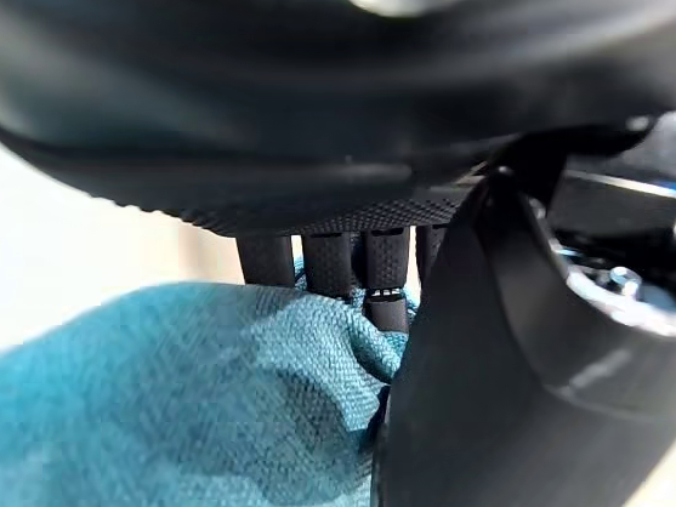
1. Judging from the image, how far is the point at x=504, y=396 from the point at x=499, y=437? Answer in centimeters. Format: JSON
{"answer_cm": 0.9}
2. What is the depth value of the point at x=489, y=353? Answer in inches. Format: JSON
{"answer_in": 2.3}
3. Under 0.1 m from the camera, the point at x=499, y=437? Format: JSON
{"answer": true}
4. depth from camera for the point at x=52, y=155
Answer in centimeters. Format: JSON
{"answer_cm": 6.5}
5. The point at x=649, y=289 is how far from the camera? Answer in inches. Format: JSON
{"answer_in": 2.2}
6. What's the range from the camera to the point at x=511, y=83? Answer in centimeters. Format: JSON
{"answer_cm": 5.1}
